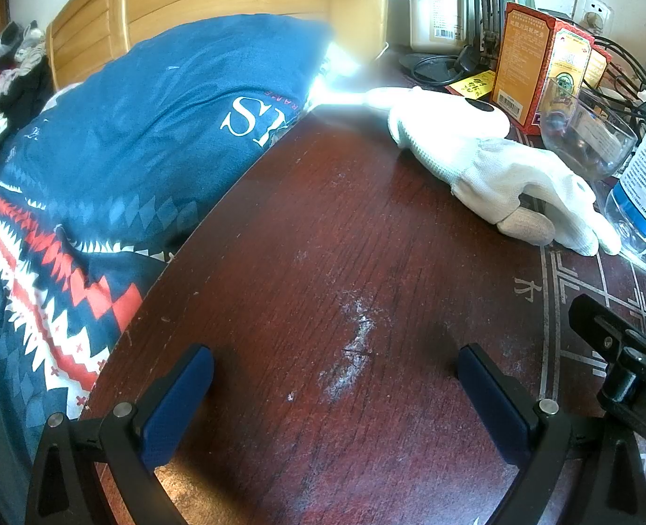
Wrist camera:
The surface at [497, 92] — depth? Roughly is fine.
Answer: The surface at [497, 92] sits about 27 centimeters away.
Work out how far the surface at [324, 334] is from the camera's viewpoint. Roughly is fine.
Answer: Looks like 14 centimeters.
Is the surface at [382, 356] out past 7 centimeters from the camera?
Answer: Yes
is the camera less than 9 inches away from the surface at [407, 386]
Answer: Yes
